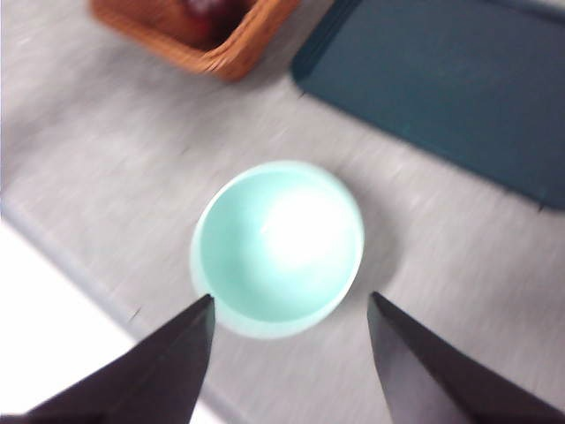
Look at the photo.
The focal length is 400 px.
1. how far till the fingertips are even with the teal bowl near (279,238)
Approx. 19.8cm.
2. What is the Euclidean distance from the gripper fingertips to the wicker basket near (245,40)?
Approx. 26.9cm.
3. The teal bowl sideways from the fingers: how far?
Left 0.9cm.
